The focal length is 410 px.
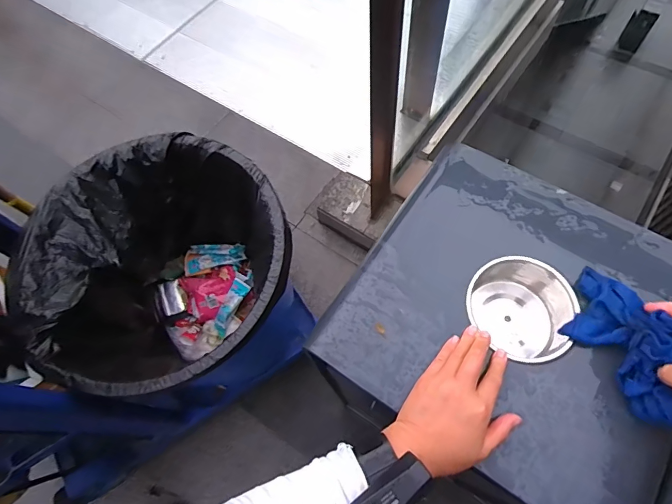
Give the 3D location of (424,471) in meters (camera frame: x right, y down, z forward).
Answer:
(0.073, 0.180, 0.335)

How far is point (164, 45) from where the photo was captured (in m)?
1.98

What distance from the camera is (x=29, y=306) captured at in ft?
2.52

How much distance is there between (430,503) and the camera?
1133mm

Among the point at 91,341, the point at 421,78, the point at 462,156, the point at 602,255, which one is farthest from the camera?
the point at 421,78

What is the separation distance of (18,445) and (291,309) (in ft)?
2.15

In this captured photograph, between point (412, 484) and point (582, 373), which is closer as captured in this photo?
point (412, 484)

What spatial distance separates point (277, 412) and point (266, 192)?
814 mm

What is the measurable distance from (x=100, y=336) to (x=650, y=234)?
945 millimetres

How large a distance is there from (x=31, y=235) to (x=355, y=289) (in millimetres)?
701

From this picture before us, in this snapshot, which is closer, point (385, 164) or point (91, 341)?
point (91, 341)

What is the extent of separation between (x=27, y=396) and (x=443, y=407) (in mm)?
612

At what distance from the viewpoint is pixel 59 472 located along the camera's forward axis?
103.5 cm

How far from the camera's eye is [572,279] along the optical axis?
1.583 ft

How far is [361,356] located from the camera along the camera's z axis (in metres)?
0.47

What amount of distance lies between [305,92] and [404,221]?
170.5 centimetres

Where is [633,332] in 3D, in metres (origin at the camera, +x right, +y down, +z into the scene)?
(0.320, 0.086, 0.431)

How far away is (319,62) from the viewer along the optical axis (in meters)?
2.13

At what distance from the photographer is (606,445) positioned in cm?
41.3

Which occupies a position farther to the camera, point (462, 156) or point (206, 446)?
point (206, 446)

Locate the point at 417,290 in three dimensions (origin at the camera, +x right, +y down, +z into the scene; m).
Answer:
(0.099, 0.047, 0.491)

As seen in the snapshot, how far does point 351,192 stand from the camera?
4.779 ft

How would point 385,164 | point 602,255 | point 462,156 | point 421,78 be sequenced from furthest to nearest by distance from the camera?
1. point 421,78
2. point 385,164
3. point 462,156
4. point 602,255
